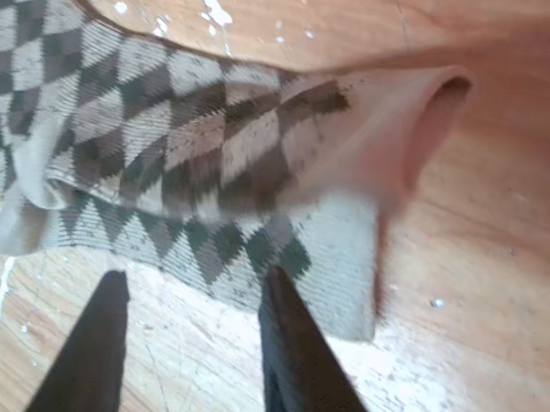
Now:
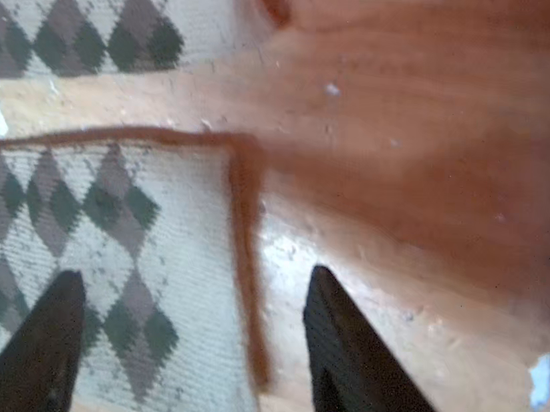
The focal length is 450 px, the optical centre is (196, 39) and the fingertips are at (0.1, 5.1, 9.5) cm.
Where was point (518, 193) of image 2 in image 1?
out of view
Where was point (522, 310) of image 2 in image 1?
out of view
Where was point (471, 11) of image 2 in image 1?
out of view
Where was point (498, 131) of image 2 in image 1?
out of view
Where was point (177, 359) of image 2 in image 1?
[308, 279]
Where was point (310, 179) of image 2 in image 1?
[437, 135]
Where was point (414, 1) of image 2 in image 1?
[533, 13]
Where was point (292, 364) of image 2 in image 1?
[404, 284]
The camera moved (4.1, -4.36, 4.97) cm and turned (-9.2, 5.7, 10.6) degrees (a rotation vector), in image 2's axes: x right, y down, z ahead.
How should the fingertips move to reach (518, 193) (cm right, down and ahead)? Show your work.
Match in image 1: out of view, so can't triangulate
Depth ≈ 10.0 cm
Right of the camera ≈ 7.2 cm
Down from the camera ≈ 3.2 cm
Offset = (right, down, depth) − fingertips = (7.2, 3.2, 10.0) − (0.1, 5.1, 9.5) = (7.1, -1.9, 0.5) cm
Between the fingers? no
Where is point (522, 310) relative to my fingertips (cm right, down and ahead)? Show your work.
Match in image 1: out of view, so can't triangulate
Depth ≈ 10.1 cm
Right of the camera ≈ 7.3 cm
Down from the camera ≈ 5.7 cm
Offset = (right, down, depth) − fingertips = (7.3, 5.7, 10.1) − (0.1, 5.1, 9.5) = (7.2, 0.6, 0.6) cm
Between the fingers? no
